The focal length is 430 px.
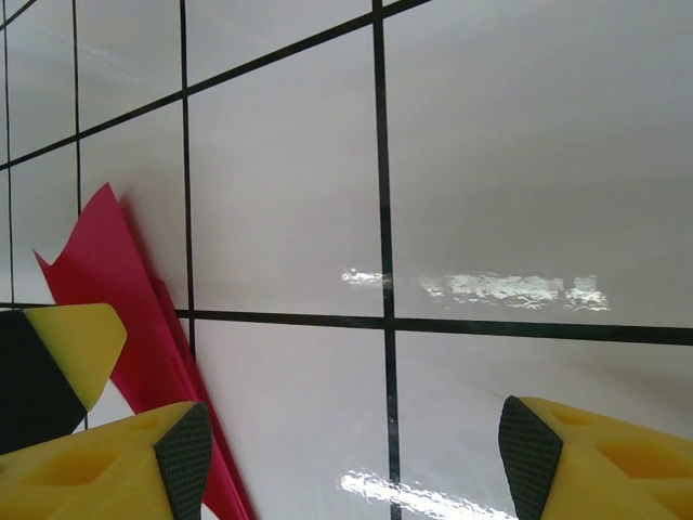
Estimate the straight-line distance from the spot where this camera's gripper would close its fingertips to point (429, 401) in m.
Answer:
0.045

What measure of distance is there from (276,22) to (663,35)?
0.125 metres

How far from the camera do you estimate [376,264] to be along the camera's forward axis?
0.140 meters

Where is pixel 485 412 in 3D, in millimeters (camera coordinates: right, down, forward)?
(40, 42, 121)

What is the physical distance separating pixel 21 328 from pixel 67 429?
0.033 metres

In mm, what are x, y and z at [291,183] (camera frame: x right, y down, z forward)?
(-20, -30, 159)

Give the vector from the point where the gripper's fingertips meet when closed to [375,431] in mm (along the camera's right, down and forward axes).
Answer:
(8, 21, 48)

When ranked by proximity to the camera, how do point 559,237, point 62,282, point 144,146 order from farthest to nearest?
point 62,282
point 144,146
point 559,237

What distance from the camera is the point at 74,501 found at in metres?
0.058

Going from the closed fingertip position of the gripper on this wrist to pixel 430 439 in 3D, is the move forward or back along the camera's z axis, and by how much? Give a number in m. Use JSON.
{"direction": "forward", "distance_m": 0.037}

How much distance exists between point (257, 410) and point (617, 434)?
0.131 m

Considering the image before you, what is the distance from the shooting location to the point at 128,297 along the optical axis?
8.33 inches

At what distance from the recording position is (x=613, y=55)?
0.338 ft

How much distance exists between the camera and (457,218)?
0.409 feet

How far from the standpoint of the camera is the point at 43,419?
0.391 ft

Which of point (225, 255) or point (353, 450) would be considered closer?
point (353, 450)

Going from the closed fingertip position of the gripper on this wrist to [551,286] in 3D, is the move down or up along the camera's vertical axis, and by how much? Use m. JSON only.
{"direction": "up", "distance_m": 0.029}

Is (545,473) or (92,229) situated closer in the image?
(545,473)

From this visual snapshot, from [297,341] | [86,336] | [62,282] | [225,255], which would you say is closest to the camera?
[86,336]

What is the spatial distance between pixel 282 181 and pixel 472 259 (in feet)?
0.256

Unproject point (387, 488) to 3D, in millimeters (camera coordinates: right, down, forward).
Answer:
(13, 73, 138)

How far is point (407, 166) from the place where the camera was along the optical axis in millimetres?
133

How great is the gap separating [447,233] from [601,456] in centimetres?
7.2

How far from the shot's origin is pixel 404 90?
0.133 m

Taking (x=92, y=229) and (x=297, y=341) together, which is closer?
(x=297, y=341)

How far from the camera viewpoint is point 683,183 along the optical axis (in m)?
0.096
